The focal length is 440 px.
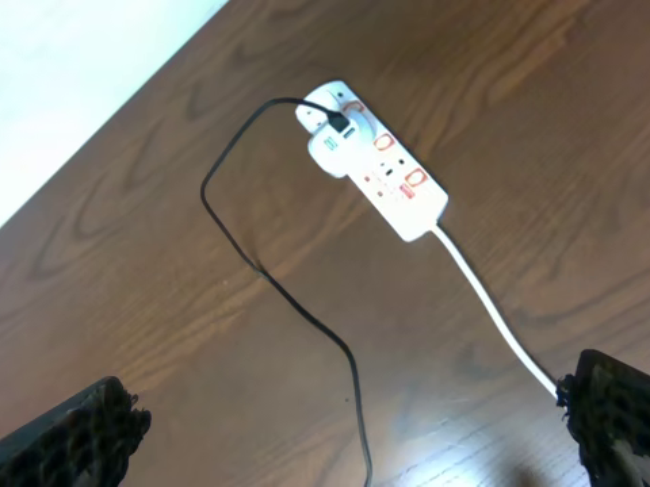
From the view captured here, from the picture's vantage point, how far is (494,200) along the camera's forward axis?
45.5cm

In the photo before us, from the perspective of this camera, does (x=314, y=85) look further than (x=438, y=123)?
Yes

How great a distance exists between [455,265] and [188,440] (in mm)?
382

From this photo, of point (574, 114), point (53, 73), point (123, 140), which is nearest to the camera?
point (574, 114)

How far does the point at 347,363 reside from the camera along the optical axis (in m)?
0.486

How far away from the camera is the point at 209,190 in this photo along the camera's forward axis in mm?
569

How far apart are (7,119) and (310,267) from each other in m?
0.413

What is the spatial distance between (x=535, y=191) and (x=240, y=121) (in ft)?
1.186

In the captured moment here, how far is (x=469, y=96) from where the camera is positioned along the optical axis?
47.6 centimetres

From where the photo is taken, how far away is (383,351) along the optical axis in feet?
1.559

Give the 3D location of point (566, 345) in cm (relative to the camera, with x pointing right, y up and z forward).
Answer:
(23.5, -9.9, 41.9)

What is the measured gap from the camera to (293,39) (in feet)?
1.818

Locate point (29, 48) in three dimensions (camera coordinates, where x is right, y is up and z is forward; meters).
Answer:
(-0.326, 0.216, 0.487)

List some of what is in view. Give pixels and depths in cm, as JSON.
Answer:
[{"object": "socket", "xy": [373, 160], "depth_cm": 47.8}, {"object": "charger", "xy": [339, 146], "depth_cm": 45.8}]

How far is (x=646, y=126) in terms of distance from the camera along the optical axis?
1.368ft

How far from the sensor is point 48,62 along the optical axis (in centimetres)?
51.4

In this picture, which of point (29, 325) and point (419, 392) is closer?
point (419, 392)

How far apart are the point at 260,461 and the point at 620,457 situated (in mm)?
494
